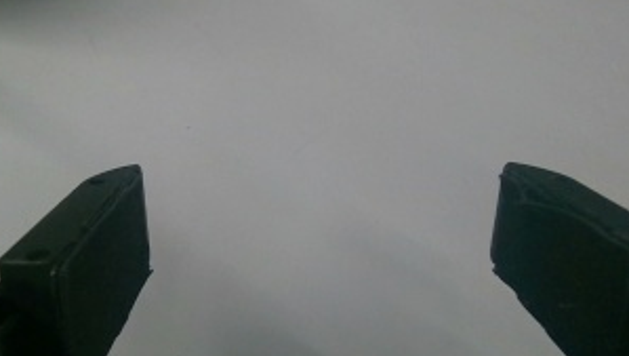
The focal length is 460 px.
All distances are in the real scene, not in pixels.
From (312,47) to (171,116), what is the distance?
84 millimetres

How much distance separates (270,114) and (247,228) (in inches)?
2.16

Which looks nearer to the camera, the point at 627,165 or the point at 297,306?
the point at 297,306

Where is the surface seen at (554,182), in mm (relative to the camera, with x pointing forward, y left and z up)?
(88, -44, -1)

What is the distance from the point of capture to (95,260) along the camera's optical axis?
0.230 ft

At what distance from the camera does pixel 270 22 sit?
225 mm

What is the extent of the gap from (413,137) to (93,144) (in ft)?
0.417

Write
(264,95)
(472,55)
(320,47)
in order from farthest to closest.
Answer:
1. (472,55)
2. (320,47)
3. (264,95)

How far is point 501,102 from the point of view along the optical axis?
0.232 m

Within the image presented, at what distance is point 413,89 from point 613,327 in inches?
6.35

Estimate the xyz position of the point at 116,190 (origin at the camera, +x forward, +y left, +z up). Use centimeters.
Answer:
(8.0, 3.6, -0.2)

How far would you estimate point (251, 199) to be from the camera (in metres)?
0.157

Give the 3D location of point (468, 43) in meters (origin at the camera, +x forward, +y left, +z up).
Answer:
(0.259, -0.085, 0.076)

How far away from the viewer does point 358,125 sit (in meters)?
0.194

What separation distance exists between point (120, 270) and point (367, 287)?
0.087m

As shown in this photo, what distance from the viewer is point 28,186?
13.8cm

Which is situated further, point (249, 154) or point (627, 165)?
point (627, 165)

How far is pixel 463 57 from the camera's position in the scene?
0.249 metres

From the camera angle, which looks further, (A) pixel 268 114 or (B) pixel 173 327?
(A) pixel 268 114

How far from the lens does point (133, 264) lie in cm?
8.6

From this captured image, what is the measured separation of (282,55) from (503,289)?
13.2 centimetres

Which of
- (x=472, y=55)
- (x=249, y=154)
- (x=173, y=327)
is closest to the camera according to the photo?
(x=173, y=327)

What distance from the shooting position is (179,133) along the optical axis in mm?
167
